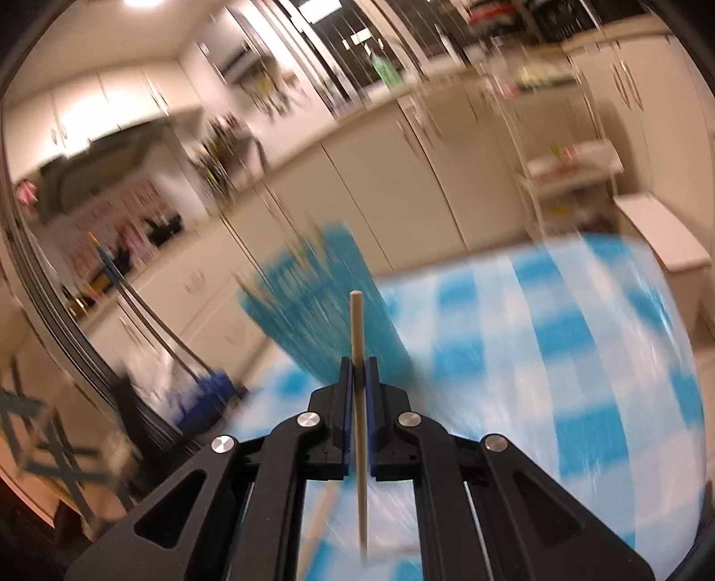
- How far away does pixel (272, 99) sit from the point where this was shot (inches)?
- 55.1 inches
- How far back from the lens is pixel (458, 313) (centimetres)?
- 32.7 centimetres
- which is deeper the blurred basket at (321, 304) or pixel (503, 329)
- pixel (503, 329)
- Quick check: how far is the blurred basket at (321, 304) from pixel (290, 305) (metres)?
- 0.025 metres
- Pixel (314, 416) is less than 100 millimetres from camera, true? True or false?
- true
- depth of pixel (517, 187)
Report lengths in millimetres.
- 897 millimetres
